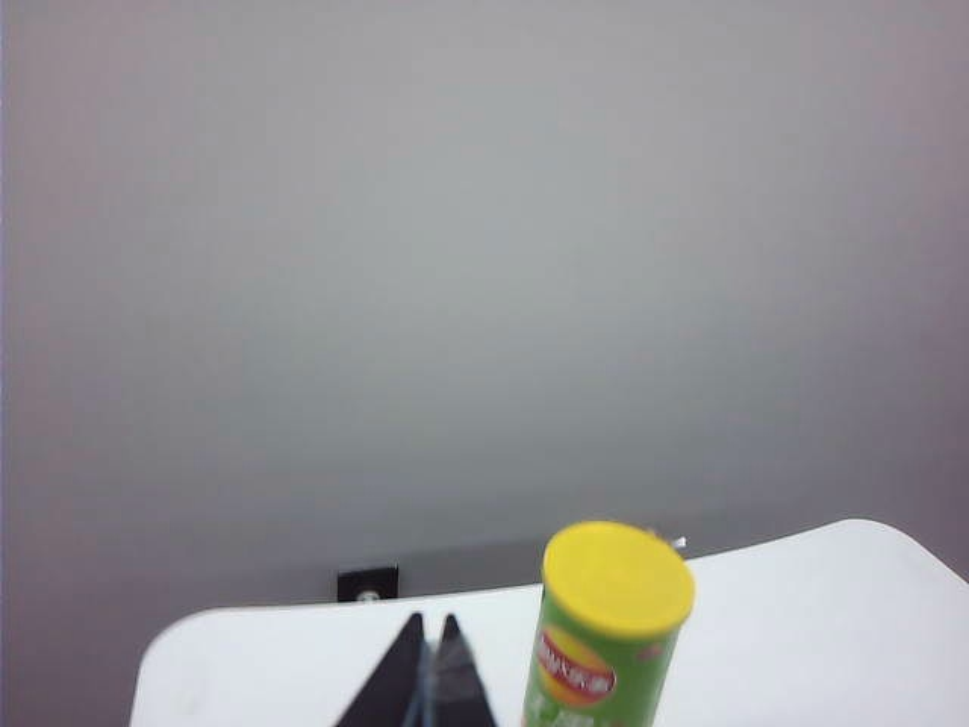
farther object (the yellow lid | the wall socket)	the wall socket
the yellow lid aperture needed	0.07 m
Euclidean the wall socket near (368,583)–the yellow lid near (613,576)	0.74 m
